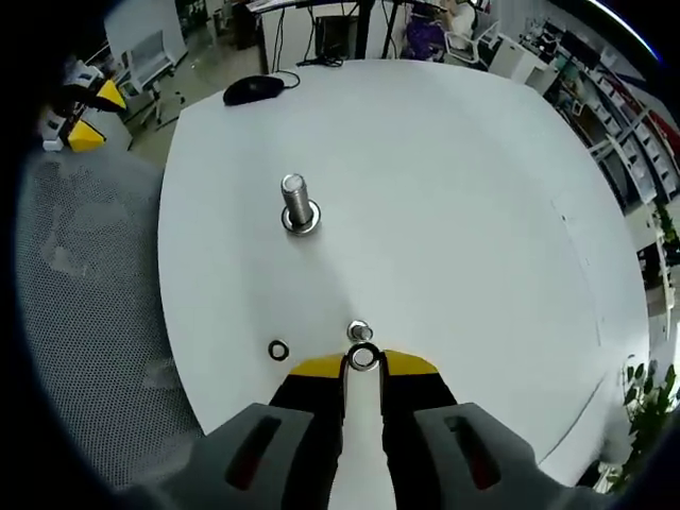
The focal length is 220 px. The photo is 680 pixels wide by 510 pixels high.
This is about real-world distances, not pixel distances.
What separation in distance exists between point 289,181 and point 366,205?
9.6cm

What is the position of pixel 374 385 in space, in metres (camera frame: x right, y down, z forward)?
(0.019, 0.115, 0.174)

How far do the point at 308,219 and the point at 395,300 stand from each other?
0.108 metres

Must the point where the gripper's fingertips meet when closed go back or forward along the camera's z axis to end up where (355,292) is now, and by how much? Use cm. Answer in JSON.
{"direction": "forward", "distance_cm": 7.2}

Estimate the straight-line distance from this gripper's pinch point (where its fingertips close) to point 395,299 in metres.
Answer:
0.079

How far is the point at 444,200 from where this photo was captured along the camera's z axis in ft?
0.788

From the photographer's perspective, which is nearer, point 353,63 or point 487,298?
point 487,298

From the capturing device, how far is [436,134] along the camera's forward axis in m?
0.280

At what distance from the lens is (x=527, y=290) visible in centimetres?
21.1

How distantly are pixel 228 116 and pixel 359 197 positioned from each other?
10.78 inches

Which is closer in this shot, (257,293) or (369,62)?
(257,293)

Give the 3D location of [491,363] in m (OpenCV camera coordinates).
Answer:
(0.145, 0.114, 0.183)

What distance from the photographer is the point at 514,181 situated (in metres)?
0.268

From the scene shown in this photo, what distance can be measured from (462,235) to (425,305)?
9.1 cm

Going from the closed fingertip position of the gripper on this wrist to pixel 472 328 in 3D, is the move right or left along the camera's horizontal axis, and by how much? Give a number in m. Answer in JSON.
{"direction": "right", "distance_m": 0.108}

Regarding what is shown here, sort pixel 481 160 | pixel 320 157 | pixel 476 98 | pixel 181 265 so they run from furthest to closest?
pixel 476 98 → pixel 481 160 → pixel 320 157 → pixel 181 265

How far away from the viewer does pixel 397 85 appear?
0.324 m

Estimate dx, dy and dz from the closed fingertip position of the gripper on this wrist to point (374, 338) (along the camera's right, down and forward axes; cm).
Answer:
(0.8, 1.8, 6.0)

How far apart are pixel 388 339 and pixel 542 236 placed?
268 mm

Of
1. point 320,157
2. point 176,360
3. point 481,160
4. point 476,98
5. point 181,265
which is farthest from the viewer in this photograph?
point 476,98

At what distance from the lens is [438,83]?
1.141 feet

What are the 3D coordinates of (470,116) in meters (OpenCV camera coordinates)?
(0.214, -0.253, 0.313)

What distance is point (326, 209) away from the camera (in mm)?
225

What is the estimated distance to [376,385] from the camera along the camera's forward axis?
0.174 metres

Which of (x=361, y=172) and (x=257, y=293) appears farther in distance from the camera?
(x=361, y=172)

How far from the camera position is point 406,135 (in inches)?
10.73

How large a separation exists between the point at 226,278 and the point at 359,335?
0.138m
